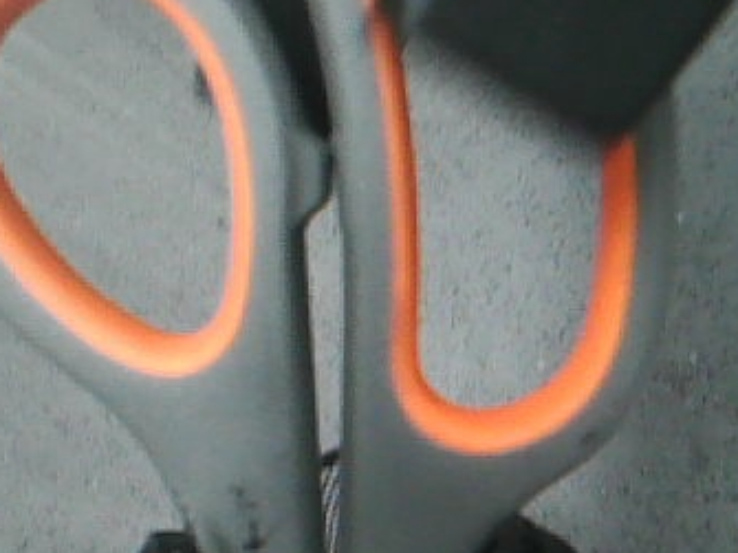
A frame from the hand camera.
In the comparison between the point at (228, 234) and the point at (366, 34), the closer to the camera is the point at (366, 34).
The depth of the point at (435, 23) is 9.0cm.
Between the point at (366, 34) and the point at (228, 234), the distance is 50.1cm.
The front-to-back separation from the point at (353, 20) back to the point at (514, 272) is 36.9cm.
